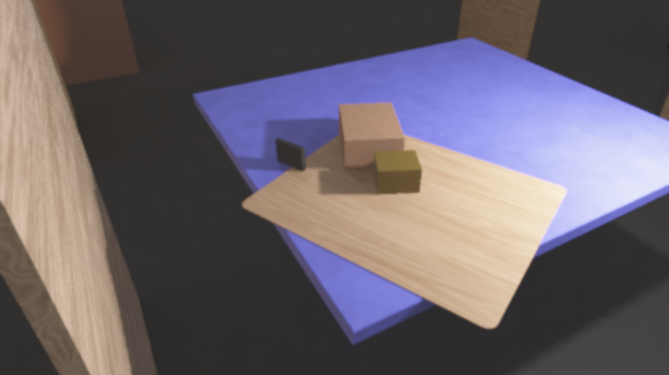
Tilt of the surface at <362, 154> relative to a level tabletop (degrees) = 90 degrees
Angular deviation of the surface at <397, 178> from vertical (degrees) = 0 degrees
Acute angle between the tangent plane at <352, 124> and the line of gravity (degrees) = 90 degrees
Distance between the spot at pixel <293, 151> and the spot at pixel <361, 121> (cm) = 15 centimeters
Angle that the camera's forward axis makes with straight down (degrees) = 54 degrees
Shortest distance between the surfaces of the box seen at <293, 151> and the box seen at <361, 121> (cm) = 7 centimeters
